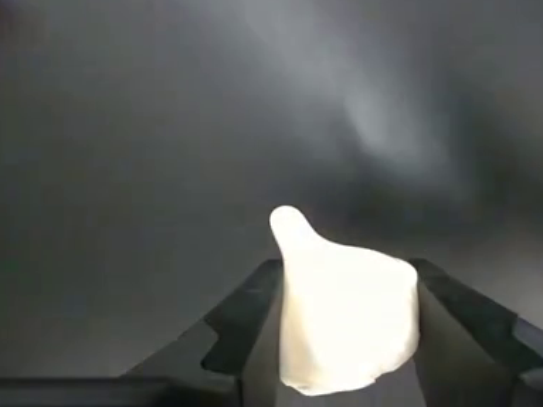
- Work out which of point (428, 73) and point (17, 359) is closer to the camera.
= point (428, 73)
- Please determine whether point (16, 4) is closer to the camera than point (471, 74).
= no
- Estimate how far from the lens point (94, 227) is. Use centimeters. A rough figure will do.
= 18
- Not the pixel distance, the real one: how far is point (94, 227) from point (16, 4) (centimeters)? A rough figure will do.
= 8
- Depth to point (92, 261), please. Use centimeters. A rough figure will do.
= 19
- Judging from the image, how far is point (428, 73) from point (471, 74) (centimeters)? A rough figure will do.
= 1
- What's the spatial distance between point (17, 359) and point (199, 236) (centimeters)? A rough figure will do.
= 11
